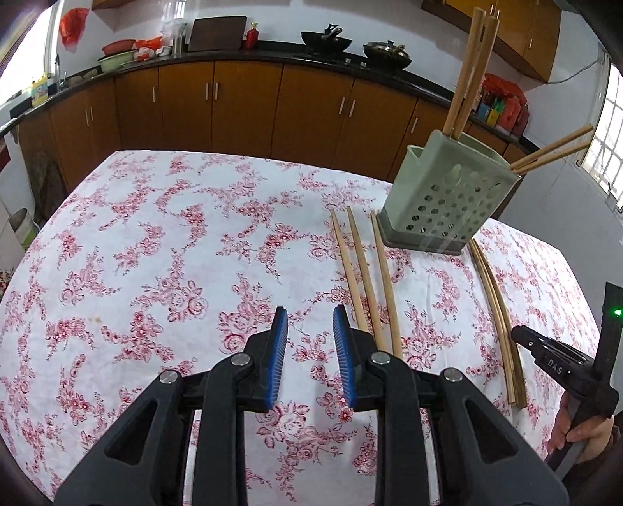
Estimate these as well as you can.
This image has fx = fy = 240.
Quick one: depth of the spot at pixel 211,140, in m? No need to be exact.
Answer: 1.26
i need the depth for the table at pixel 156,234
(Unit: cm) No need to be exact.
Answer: 21
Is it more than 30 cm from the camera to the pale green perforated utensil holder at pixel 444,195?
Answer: No.
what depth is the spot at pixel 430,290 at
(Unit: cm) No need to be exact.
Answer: 23
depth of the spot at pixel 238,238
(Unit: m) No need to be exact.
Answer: 0.23
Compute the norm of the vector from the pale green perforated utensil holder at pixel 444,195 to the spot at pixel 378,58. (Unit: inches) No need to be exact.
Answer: 56
